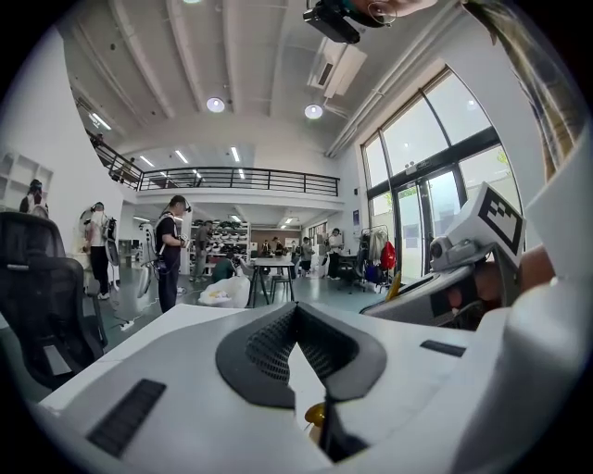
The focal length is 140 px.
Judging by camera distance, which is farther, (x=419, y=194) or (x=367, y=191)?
(x=367, y=191)

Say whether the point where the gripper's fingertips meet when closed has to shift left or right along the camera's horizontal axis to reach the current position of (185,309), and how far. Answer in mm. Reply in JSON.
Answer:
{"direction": "left", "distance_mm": 485}

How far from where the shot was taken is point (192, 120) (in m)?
3.713

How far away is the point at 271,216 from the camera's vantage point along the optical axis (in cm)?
550.7

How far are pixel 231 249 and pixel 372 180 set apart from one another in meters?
4.805

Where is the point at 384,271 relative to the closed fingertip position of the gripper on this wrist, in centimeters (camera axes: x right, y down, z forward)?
(203.0, 78.8, 274.9)

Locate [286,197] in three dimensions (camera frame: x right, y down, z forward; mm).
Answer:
(-277, -1194, 4320)

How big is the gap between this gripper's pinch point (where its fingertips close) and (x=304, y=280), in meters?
4.315

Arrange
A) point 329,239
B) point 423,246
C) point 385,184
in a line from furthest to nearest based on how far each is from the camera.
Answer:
point 329,239 → point 385,184 → point 423,246

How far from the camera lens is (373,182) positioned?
3.751 meters

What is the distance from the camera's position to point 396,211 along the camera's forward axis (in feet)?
9.515

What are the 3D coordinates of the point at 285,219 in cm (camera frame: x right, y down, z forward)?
(-39.0, -62.3, 556.2)

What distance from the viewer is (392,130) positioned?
9.177 ft

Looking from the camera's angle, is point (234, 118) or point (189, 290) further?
point (234, 118)

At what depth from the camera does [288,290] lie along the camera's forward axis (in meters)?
3.033

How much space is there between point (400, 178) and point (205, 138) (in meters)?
6.274

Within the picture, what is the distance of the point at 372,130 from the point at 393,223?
287.5 centimetres

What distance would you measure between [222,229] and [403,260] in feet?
16.249

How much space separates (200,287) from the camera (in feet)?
8.876

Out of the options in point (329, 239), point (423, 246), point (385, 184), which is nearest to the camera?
point (423, 246)

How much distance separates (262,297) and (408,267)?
3177mm

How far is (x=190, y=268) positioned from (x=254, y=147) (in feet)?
15.388

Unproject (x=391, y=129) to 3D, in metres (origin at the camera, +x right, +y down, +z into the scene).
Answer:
(2.616, -2.908, 2.820)

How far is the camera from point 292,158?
15.111 feet

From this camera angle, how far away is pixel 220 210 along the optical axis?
4875 mm

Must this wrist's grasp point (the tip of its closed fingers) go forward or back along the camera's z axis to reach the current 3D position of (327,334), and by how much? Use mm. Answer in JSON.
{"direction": "back", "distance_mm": 40}

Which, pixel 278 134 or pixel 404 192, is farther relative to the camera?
pixel 278 134
